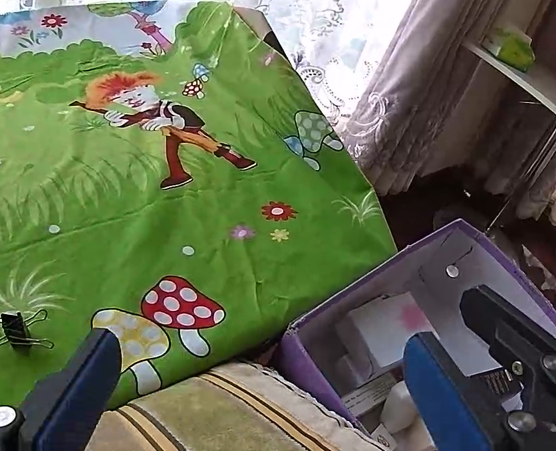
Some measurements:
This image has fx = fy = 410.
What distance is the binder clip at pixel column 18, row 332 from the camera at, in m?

0.226 meters

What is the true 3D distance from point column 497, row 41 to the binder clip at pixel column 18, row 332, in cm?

121.2 centimeters

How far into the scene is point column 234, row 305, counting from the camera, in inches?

12.6 inches

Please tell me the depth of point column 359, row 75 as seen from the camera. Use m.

1.142 meters

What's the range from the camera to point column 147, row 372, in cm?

25.9 centimeters

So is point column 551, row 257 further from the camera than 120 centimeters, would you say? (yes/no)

yes

